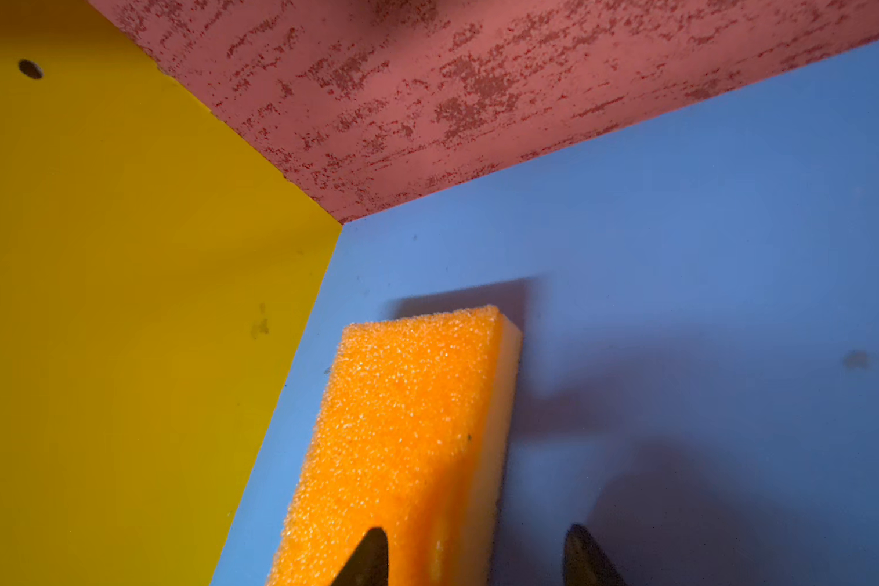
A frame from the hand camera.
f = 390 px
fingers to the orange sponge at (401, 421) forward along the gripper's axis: 3.5 cm
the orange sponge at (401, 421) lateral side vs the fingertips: left
